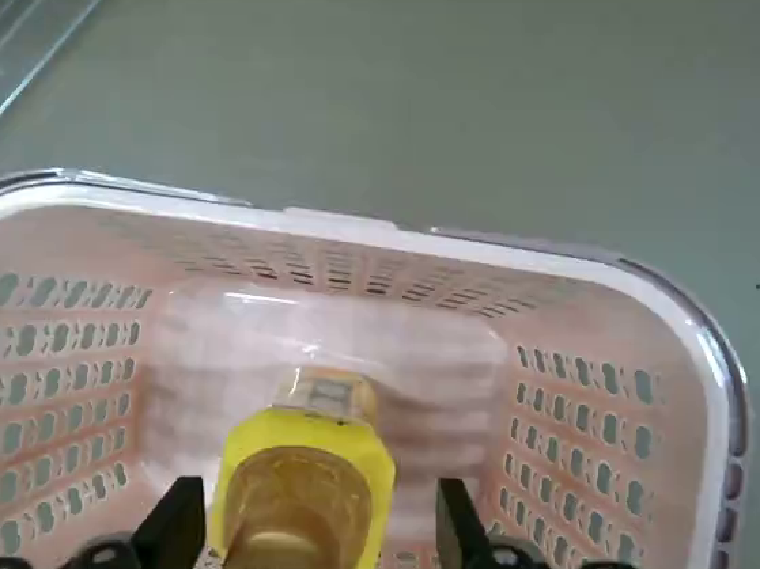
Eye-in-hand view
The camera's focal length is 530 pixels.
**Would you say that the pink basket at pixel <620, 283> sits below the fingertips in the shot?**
No.

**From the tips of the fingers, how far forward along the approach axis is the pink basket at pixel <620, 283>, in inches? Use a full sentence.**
Looking down the gripper's axis, the fingertips are behind the pink basket at pixel <620, 283> by 1.2 in.

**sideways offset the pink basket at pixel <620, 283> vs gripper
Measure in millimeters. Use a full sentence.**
Relative to the jaws, the side-to-side position of the pink basket at pixel <620, 283> is 99 mm right.

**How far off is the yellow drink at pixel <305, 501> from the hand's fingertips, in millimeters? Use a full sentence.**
Measured at the fingertips, my distance to the yellow drink at pixel <305, 501> is 11 mm.

